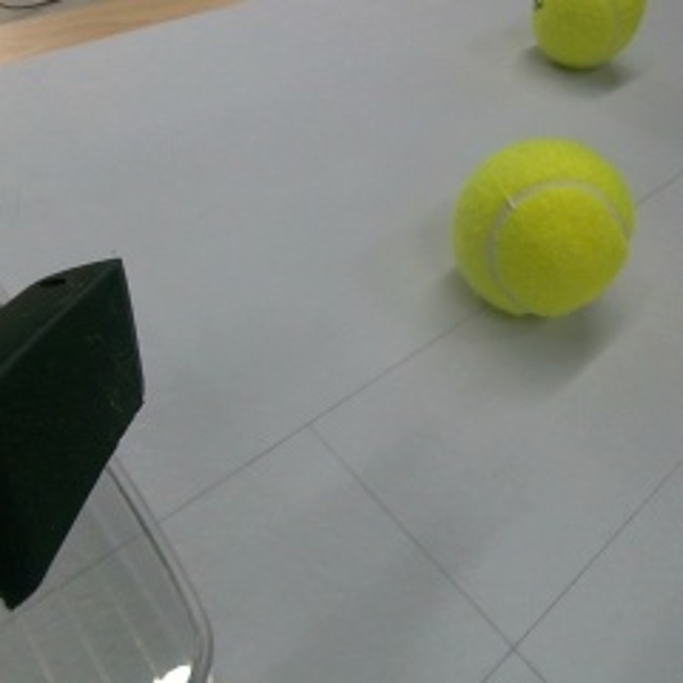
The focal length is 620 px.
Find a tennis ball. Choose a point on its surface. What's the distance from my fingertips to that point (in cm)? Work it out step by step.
Where the fingertips would meet: pixel (402, 314), depth ≈ 10.8 cm
Tennis ball: pixel (544, 214), depth ≈ 20.4 cm
Forward = object depth - fingertip depth = 20.4 - 10.8 = 9.6 cm
Right of the fingertips ≈ 5.1 cm
Down from the fingertips ≈ -3.7 cm
Distance = sqrt(forward^2 + right^2 + down^2) = sqrt(9.6^2 + 5.1^2 + (-3.7)^2) = 11.5 cm
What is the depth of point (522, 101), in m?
0.364
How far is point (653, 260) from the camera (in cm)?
27.9
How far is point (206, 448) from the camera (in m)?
0.197
